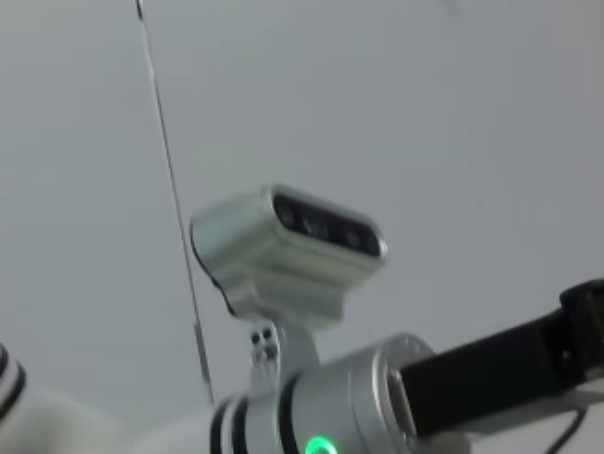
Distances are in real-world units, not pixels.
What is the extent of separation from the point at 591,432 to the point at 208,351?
312mm

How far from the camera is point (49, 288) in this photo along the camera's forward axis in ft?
2.707

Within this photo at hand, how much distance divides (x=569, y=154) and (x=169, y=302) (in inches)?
13.33

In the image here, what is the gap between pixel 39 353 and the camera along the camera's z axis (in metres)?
0.821

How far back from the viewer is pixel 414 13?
0.894m

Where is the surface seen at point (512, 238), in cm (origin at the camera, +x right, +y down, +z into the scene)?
(16.4, 0.8, 90.1)

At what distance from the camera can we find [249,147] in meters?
0.863

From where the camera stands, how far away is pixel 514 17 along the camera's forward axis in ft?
2.986

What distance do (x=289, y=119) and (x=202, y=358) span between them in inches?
7.72

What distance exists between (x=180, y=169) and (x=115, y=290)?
4.11 inches

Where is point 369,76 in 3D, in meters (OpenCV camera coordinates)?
(0.053, -0.118, 0.884)

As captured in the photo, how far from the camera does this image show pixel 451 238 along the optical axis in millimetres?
891

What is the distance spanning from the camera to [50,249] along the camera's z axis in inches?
32.57

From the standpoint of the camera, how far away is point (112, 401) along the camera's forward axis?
0.829 meters

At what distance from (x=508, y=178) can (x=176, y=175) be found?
0.860 feet

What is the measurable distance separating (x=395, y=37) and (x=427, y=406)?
0.496 m

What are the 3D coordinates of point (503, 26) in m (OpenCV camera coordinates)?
(0.159, -0.159, 0.908)

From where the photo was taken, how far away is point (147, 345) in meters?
0.837
